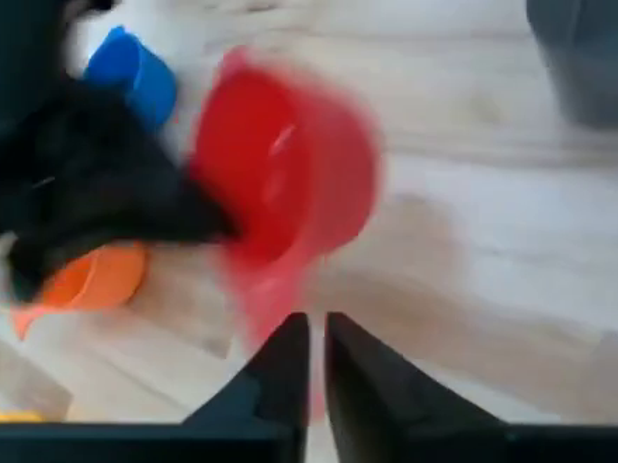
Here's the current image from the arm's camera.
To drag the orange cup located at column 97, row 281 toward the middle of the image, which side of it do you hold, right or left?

Right

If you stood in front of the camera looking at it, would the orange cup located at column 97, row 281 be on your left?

No

